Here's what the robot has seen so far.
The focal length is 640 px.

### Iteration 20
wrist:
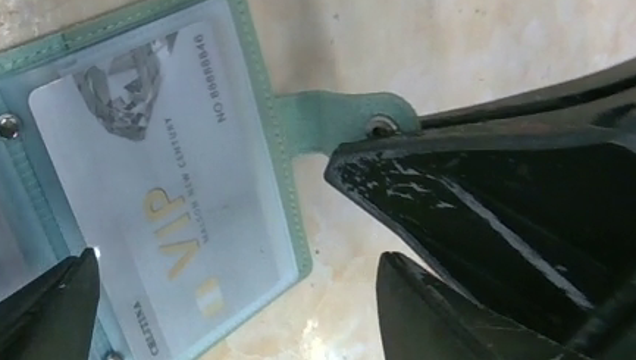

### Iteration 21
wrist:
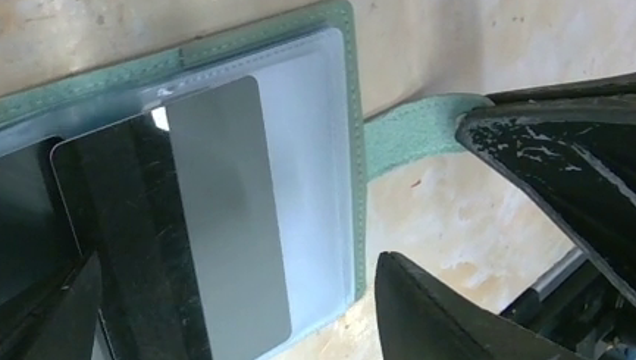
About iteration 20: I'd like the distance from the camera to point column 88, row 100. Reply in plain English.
15.7 cm, roughly.

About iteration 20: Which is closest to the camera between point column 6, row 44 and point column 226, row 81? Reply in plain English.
Point column 6, row 44 is nearer.

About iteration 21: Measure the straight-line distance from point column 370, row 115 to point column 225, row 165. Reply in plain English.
Roughly 6.5 cm.

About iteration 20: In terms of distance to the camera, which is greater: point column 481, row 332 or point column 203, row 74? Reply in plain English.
Point column 203, row 74, by depth.

